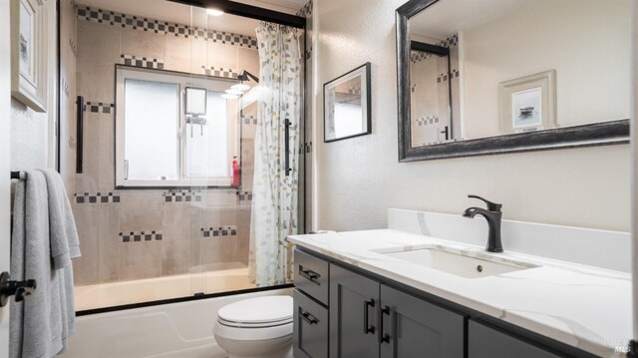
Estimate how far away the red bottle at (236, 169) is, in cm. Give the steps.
Endpoints: (235, 155), (235, 187)
Physical size ≈ 25.6 cm
Size in the image = 187 − 155 = 32 px
Focal length ≈ 340 px
Distance from the camera = focal length × physical size / size in the image = 340 × 25.6 / 32 = 272.0 cm
